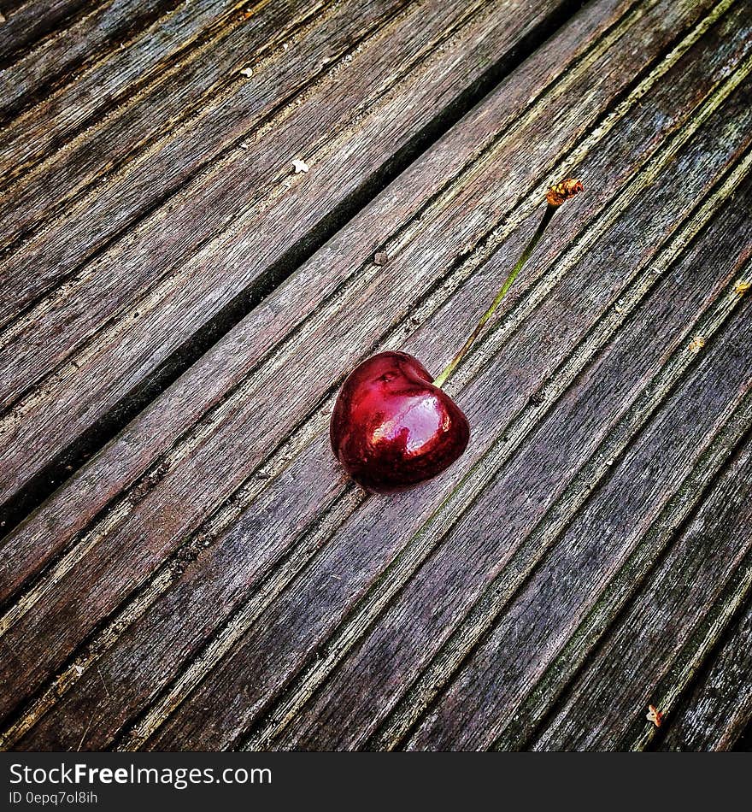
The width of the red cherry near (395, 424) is 2.3 cm.
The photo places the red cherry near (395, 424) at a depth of 15.5 cm.
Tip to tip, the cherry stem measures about 4.2 cm.
